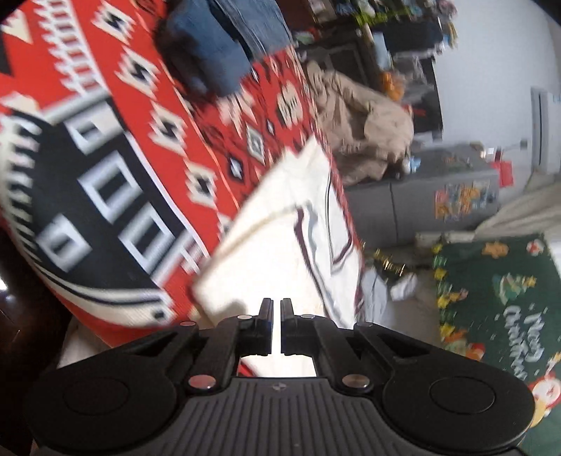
Measured from the camera, the point at (295,205) is 271 millimetres away.
The camera is separated from the point at (360,176) by 1230 millimetres.
In camera coordinates, the point at (286,97) has a depth of 354 millimetres.
In this image, the depth of the point at (479,370) is roughly 52 millimetres.
The range from the camera to the point at (271,112) is 291 millimetres.
The estimated depth of the point at (154,291) from the camera is 123 millimetres.
